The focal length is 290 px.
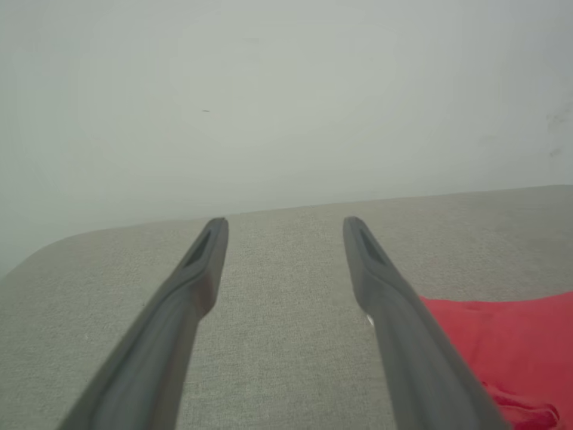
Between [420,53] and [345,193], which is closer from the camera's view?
[420,53]

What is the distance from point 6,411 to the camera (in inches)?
8.90

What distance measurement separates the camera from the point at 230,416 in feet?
0.702

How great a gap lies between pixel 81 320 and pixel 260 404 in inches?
8.37

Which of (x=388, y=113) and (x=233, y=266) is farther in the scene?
(x=388, y=113)

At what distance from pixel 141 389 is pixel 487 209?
52.4 centimetres

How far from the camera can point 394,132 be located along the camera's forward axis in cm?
65.3

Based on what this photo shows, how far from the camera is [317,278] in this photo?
33.5 cm

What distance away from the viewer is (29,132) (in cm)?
58.2

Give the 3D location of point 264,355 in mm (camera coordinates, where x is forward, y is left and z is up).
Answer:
(254, 19, -120)

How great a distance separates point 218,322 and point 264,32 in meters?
0.515

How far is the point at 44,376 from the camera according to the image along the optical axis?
0.250 m

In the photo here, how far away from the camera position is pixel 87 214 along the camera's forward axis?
0.675 meters

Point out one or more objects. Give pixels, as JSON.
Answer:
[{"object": "red short-sleeved shirt", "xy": [560, 353]}]

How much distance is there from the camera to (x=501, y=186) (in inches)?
29.45

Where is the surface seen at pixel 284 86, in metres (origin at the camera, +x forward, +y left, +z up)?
(0.586, 0.005, 0.262)

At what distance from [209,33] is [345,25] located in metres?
0.259

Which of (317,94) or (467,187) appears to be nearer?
(317,94)
